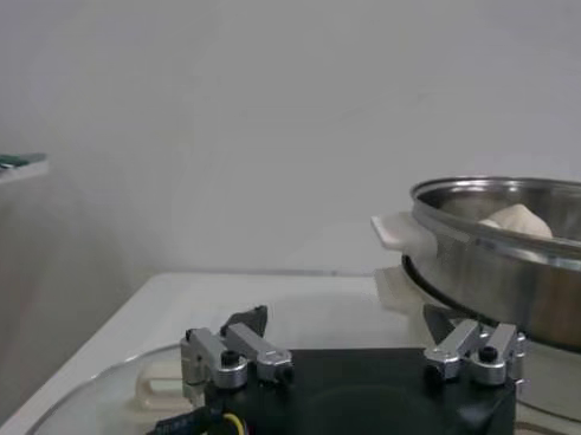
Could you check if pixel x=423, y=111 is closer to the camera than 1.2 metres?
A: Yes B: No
A
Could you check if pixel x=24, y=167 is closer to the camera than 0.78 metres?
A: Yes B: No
A
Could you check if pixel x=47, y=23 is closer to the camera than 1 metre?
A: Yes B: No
A
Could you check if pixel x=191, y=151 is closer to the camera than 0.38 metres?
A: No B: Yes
A
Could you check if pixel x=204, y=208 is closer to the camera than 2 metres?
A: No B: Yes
B
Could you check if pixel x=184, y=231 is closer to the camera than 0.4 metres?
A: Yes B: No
B
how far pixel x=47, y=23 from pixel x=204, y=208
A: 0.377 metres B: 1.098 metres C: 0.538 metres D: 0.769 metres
A
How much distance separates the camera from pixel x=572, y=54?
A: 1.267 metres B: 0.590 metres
B
